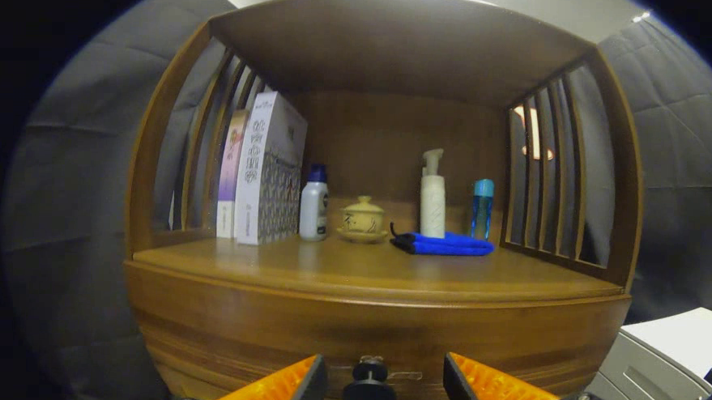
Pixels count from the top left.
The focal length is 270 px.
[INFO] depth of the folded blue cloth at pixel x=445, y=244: 13.7 inches
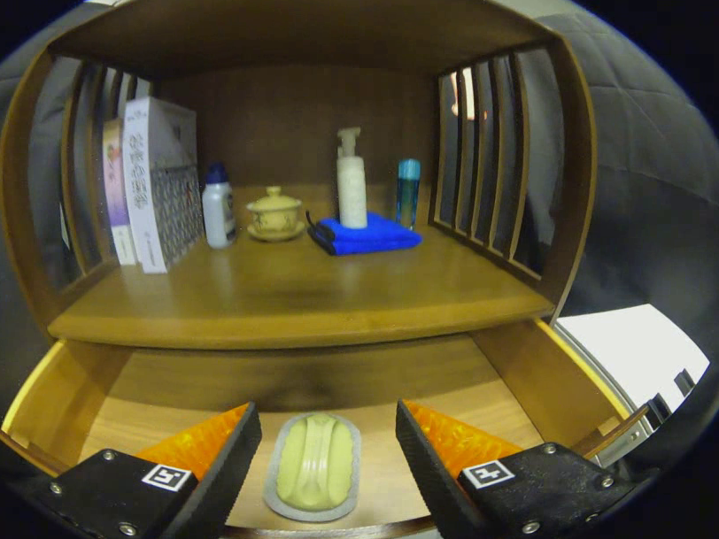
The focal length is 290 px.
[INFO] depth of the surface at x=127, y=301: 8.6 inches
